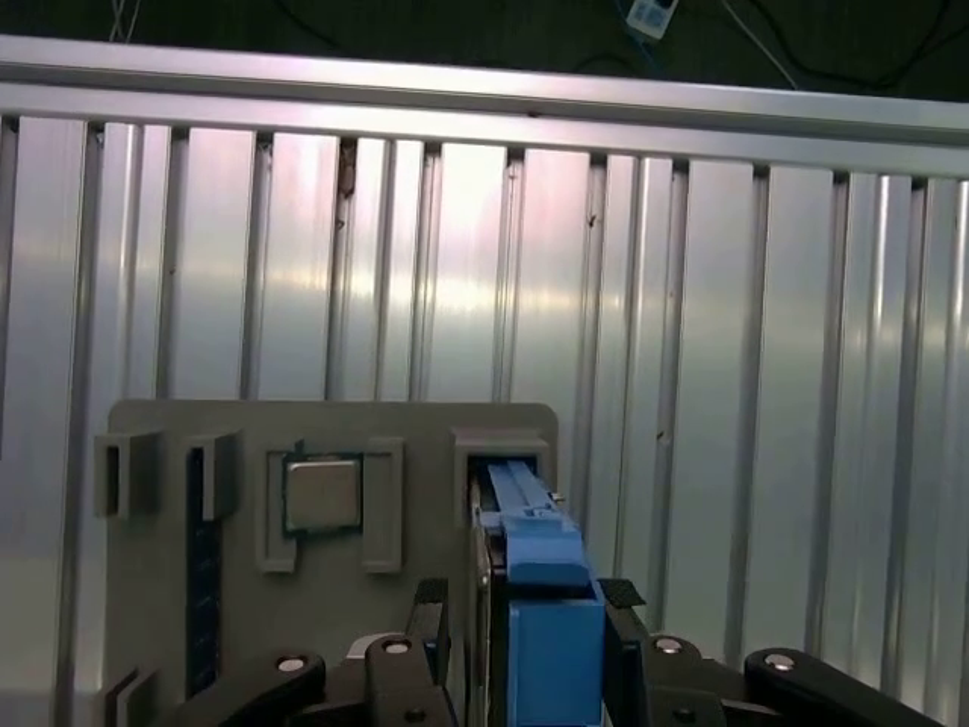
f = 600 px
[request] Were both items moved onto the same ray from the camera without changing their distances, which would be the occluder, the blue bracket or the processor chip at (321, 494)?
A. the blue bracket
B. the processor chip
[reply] A.
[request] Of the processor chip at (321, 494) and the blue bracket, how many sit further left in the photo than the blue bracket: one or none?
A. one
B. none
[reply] A.
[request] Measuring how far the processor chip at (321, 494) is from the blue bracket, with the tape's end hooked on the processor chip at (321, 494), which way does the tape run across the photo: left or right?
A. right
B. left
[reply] A.
